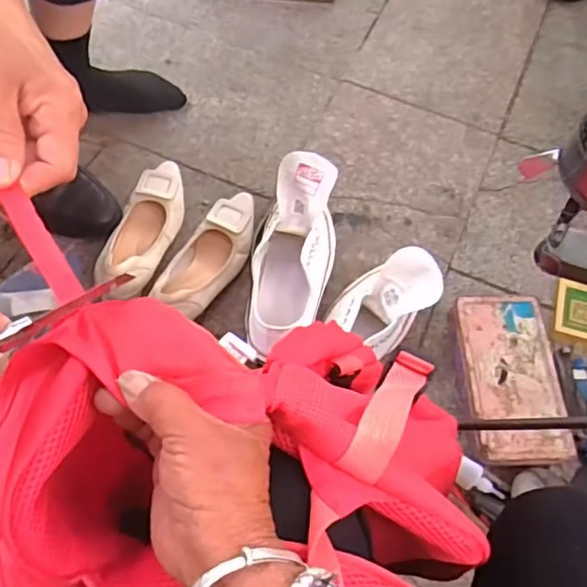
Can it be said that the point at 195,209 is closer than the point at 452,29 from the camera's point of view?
Yes

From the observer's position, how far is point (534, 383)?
74.8 cm

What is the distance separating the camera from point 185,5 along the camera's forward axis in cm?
111.6

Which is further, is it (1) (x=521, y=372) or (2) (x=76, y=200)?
(2) (x=76, y=200)

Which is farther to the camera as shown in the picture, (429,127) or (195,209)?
(429,127)

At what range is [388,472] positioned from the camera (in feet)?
1.146

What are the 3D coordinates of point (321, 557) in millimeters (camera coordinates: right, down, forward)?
(14, 136, 312)

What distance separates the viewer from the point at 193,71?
104.7 centimetres

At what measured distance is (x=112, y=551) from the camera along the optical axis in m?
0.351

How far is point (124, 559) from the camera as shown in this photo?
1.140 ft

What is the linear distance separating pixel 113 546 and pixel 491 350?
0.560 m

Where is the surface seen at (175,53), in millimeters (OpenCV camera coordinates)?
(-207, -420, 1061)

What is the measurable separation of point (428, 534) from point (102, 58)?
0.959 metres

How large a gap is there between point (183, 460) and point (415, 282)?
0.529 meters

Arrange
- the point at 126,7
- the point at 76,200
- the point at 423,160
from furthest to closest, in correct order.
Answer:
the point at 126,7 → the point at 423,160 → the point at 76,200

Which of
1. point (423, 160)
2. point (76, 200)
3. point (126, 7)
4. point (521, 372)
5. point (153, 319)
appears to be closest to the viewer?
point (153, 319)

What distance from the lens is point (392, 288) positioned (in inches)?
30.83

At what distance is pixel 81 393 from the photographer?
1.066 ft

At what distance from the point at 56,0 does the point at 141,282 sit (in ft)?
1.266

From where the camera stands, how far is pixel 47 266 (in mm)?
346

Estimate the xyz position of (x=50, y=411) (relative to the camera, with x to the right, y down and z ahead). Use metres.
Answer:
(-0.126, 0.061, 0.313)

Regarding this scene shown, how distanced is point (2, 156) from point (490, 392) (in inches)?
23.82

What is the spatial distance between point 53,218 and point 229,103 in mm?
358
